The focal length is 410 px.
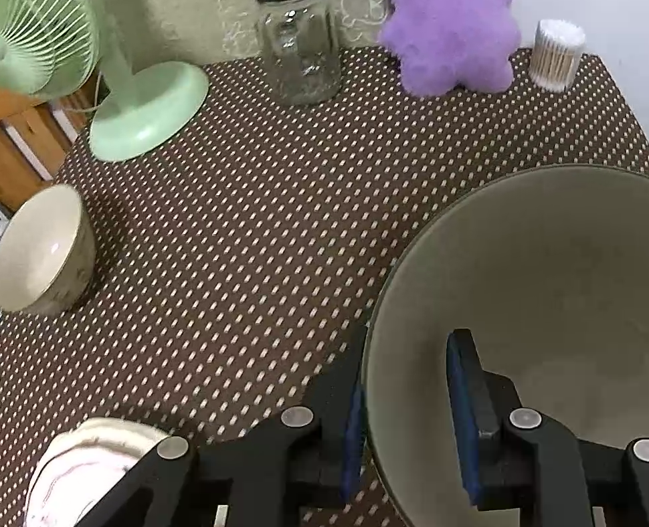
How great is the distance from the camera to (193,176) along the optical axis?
0.391 metres

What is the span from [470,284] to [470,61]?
0.317 m

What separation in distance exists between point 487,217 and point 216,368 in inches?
9.37

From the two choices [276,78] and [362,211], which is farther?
[276,78]

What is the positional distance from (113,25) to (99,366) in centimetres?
34.3

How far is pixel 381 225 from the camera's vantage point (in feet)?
1.063

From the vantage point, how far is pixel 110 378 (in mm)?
300

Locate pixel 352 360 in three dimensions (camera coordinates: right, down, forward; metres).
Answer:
(0.007, 0.024, 0.101)

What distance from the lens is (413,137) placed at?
0.366 m

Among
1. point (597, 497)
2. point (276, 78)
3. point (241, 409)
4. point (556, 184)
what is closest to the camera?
point (597, 497)

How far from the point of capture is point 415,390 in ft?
0.334

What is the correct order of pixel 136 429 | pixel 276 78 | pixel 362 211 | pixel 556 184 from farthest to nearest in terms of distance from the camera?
pixel 276 78
pixel 362 211
pixel 136 429
pixel 556 184

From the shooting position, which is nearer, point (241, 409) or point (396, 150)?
point (241, 409)

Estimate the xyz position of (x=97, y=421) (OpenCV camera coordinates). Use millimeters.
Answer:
(-165, 111, 244)

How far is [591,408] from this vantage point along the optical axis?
0.122m

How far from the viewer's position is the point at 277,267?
1.057 feet

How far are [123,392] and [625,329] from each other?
1.085 ft

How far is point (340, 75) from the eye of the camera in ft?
1.323

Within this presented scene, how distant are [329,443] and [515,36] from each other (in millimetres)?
404

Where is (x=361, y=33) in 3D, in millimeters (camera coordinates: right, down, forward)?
(36, -284, 453)

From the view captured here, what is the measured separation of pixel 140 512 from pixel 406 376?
71 millimetres

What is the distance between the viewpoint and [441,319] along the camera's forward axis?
11.0 centimetres
